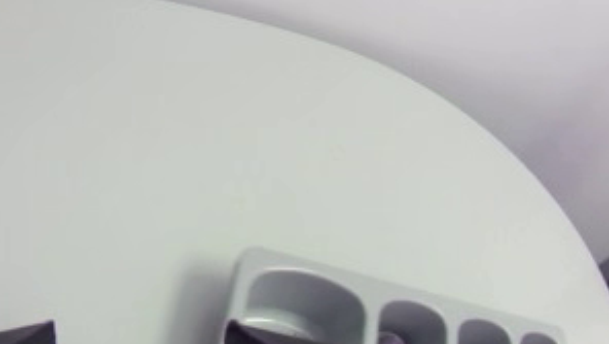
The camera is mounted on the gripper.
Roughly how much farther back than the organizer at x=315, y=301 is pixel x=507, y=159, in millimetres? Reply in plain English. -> The camera's distance to pixel x=507, y=159 is greater than its distance to the organizer at x=315, y=301 by 238 mm.
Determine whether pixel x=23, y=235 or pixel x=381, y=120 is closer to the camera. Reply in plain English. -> Between pixel x=23, y=235 and pixel x=381, y=120, the one more in the foreground is pixel x=23, y=235.
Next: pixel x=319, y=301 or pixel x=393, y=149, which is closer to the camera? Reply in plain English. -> Comparing how far pixel x=319, y=301 and pixel x=393, y=149 are from the camera, the nearer is pixel x=319, y=301.
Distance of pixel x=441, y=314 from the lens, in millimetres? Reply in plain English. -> The camera is separated from pixel x=441, y=314 by 294 mm.
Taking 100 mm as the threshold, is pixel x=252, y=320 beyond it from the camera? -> yes
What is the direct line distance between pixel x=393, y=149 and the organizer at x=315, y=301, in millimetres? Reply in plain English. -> Between pixel x=393, y=149 and the organizer at x=315, y=301, the distance is 210 mm.
